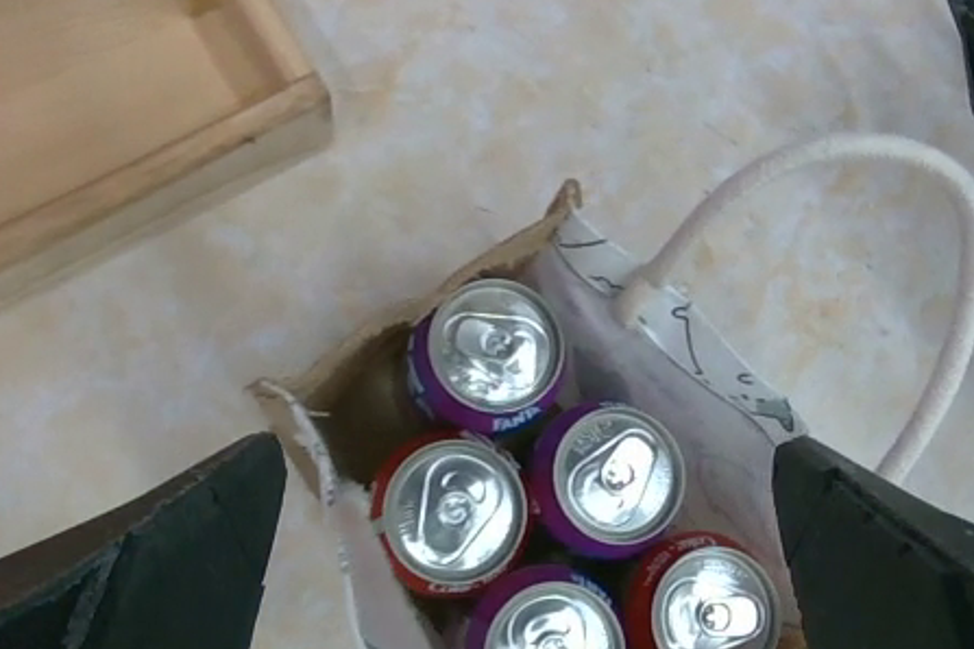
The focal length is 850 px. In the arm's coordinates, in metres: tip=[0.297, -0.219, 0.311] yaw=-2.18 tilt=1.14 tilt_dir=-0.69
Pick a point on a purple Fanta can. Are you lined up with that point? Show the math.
Purple Fanta can: pixel (543, 645)
Where the gripper would land if lowered vertically: (456, 525)
Gap right in the picture ~ 0.034 m
Gap up in the picture ~ -0.043 m
Picture right, in the arm's axes = (cos(yaw), sin(yaw)) = (cos(-2.18), sin(-2.18)) = (-0.572, -0.820)
Picture up, in the arm's axes = (-sin(yaw), cos(yaw)) = (0.820, -0.572)
Move = gap right * picture right + gap up * picture up = 0.034 * (-0.572, -0.820) + (-0.043) * (0.820, -0.572) = (-0.055, -0.003) m
Goal = tip + move = (0.297, -0.219) + (-0.055, -0.003) = (0.242, -0.222) m
Distance to move = sqrt((-0.055)**2 + (-0.003)**2) = 0.055 m
Lined up (within 0.02 m)? 0.055 >= 0.02, so no
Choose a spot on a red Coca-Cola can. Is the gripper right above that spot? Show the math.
Red Coca-Cola can: pixel (698, 599)
Where the gripper would land if lowered vertically: (456, 525)
Gap right in the picture ~ 0.095 m
Gap up in the picture ~ -0.028 m
Picture right, in the arm's axes = (cos(yaw), sin(yaw)) = (cos(-2.18), sin(-2.18)) = (-0.572, -0.820)
Picture up, in the arm's axes = (-sin(yaw), cos(yaw)) = (0.820, -0.572)
Move = gap right * picture right + gap up * picture up = 0.095 * (-0.572, -0.820) + (-0.028) * (0.820, -0.572) = (-0.077, -0.062) m
Goal = tip + move = (0.297, -0.219) + (-0.077, -0.062) = (0.220, -0.281) m
Distance to move = sqrt((-0.077)**2 + (-0.062)**2) = 0.099 m
Lined up (within 0.02 m)? 0.099 >= 0.02, so no
